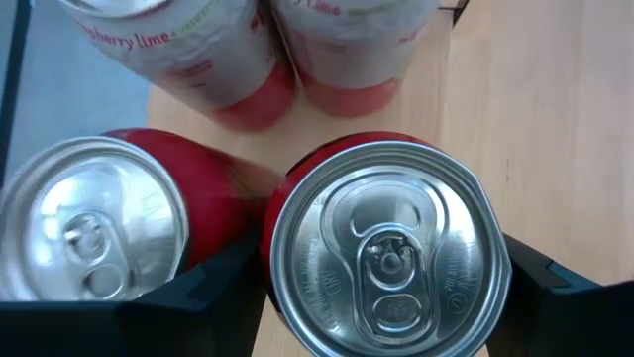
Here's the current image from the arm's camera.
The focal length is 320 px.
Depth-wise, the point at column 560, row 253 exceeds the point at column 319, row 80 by 17.5 cm.
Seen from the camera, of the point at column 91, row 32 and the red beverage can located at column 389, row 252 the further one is the point at column 91, row 32.
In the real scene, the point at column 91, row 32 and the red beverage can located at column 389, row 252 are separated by 10.3 cm, point to point.
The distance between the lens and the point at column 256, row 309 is 8.7 cm.
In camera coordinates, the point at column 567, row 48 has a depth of 33.8 cm.
